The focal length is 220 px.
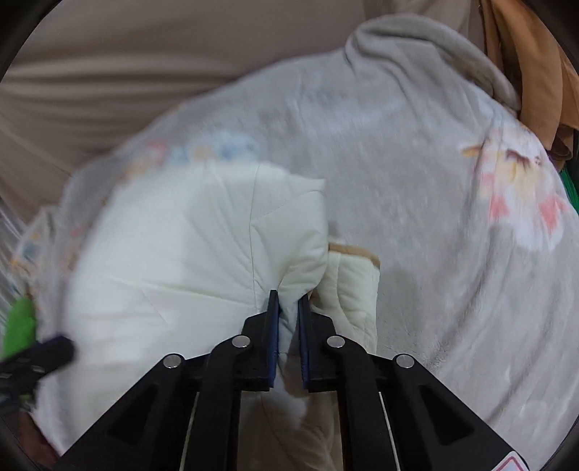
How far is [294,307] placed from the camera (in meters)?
0.108

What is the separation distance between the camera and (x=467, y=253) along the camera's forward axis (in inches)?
5.95

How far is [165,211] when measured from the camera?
14.0cm

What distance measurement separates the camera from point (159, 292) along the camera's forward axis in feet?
0.413

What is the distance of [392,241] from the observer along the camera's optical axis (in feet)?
0.596

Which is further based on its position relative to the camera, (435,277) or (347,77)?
(347,77)

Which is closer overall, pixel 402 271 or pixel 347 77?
pixel 402 271

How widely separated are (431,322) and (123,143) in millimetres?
733

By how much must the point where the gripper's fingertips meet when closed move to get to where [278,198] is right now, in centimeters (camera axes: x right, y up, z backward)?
(-0.9, 6.4, -0.3)

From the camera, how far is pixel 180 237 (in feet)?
0.438

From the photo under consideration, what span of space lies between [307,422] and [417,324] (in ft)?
0.356

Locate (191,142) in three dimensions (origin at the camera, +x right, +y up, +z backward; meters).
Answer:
(-0.168, 0.172, -0.321)

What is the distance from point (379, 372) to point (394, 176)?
0.663 ft

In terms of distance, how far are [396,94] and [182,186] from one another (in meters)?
0.314

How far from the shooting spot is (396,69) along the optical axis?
0.246 m

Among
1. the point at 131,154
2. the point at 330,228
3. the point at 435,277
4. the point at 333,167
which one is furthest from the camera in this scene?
the point at 131,154

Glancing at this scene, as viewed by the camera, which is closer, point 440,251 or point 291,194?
point 291,194

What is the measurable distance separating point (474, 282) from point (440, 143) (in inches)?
6.98

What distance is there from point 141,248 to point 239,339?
4.32 inches

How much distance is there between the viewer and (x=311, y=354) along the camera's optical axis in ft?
0.240

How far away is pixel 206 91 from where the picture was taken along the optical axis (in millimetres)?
403

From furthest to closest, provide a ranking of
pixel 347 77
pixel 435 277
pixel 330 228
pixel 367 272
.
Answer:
1. pixel 347 77
2. pixel 330 228
3. pixel 435 277
4. pixel 367 272

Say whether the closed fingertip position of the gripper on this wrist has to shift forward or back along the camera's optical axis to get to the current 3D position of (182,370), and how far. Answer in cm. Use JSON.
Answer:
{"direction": "back", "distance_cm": 7.0}

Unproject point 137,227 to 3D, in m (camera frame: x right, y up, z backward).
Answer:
(-0.116, 0.012, -0.139)

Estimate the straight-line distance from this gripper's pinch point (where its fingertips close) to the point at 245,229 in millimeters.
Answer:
53

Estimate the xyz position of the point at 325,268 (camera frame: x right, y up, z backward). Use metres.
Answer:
(0.018, -0.013, -0.116)

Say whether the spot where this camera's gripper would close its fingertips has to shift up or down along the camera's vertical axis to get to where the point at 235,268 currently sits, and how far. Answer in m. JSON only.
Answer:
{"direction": "up", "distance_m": 0.022}
